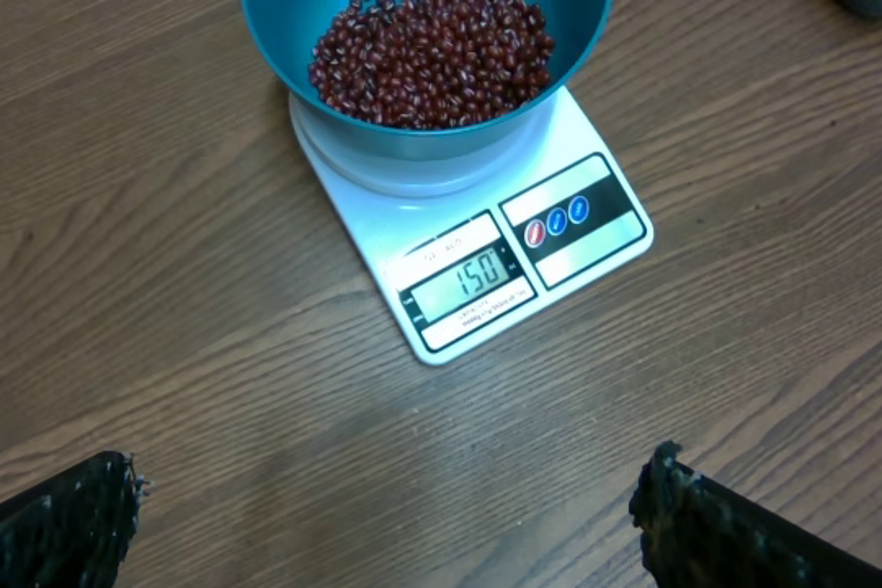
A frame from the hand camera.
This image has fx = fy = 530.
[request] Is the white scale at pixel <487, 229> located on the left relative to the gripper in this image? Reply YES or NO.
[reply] NO.
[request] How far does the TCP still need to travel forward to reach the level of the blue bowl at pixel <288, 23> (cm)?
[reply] 23.0 centimetres.
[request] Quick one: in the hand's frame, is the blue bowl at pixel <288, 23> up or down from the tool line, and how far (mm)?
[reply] 78 millimetres up.
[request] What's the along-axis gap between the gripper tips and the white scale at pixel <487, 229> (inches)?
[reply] 8.3 inches.
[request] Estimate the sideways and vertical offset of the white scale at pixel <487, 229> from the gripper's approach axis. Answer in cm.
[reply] 5.2 centimetres to the right, then 2.5 centimetres down.
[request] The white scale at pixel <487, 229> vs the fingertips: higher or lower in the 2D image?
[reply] Higher.
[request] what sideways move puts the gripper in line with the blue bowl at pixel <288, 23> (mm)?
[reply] 54 millimetres to the left.
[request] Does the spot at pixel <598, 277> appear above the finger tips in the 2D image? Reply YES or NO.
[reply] YES.
